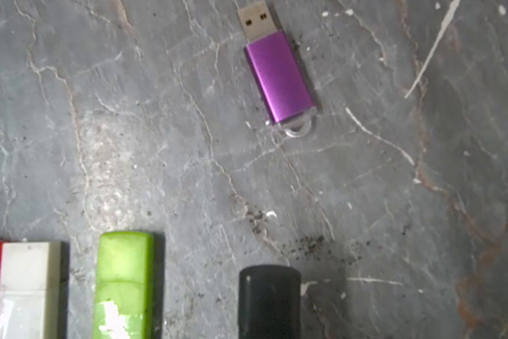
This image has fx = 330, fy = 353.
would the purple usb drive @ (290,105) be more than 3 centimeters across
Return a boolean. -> False
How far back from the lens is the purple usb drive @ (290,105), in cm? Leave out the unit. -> 12.4
